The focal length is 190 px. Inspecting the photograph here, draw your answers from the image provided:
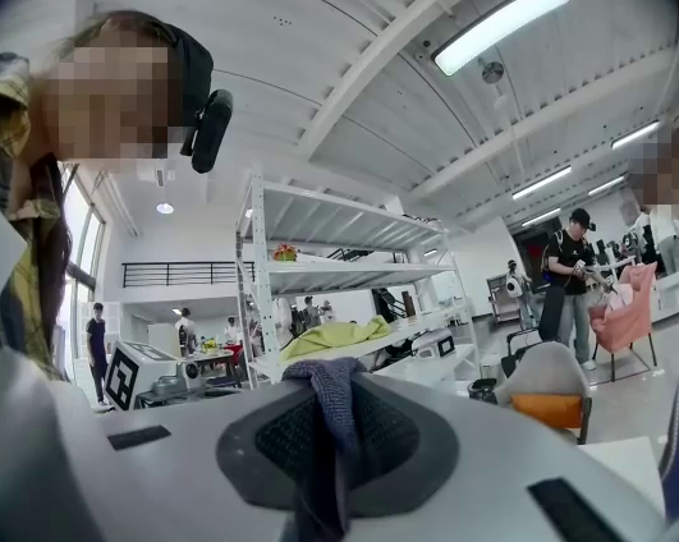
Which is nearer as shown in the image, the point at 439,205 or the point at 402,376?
the point at 402,376

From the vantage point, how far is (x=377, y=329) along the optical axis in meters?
1.016

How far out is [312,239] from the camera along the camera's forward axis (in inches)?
64.08

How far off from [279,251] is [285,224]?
1.055 feet

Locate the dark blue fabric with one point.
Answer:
(324, 444)

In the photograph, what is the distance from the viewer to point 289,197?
39.78 inches

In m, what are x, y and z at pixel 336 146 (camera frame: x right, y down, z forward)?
(-0.031, -1.361, 1.922)

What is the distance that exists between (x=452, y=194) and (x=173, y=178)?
23.096 feet

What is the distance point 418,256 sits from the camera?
2.356 metres

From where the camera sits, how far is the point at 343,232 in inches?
62.44

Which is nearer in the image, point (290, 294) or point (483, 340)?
point (290, 294)

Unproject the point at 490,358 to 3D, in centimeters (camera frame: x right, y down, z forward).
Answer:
(154.2, 88.2, 156.0)

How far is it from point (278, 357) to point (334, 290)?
101.0cm

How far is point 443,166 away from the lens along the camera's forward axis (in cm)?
244.7

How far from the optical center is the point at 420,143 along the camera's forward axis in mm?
2014

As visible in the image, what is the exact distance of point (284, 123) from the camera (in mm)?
1540

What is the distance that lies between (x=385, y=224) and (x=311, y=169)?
102.2cm

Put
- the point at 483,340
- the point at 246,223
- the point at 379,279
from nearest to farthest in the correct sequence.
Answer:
the point at 246,223
the point at 379,279
the point at 483,340
